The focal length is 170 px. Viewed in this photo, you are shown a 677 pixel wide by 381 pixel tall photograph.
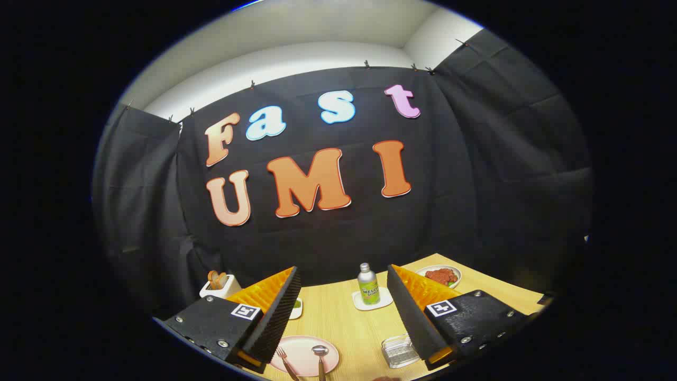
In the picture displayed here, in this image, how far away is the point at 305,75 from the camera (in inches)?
28.65

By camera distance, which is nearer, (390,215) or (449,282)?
(449,282)

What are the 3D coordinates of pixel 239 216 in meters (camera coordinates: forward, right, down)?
(0.754, -0.518, 0.106)

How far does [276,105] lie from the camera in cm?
73.2

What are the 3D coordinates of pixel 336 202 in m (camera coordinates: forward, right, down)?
(0.762, -0.030, 0.024)

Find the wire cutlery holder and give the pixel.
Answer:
(399, 351)

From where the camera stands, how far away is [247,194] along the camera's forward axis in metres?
0.750

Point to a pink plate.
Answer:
(302,349)

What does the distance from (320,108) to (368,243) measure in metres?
0.779

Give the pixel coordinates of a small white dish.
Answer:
(296, 310)

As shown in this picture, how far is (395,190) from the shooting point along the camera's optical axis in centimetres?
77.5

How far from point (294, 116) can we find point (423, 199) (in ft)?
2.568

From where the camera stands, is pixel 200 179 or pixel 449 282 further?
pixel 200 179

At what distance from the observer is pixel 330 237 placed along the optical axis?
77.3 centimetres

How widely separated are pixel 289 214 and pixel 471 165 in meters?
1.015

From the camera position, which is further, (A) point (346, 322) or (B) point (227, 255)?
(B) point (227, 255)

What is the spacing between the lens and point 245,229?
2.488 feet

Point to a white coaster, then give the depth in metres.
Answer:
(384, 300), 0.480 metres

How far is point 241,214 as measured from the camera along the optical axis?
0.754m

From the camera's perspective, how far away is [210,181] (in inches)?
29.12

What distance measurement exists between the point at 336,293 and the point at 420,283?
61.8cm
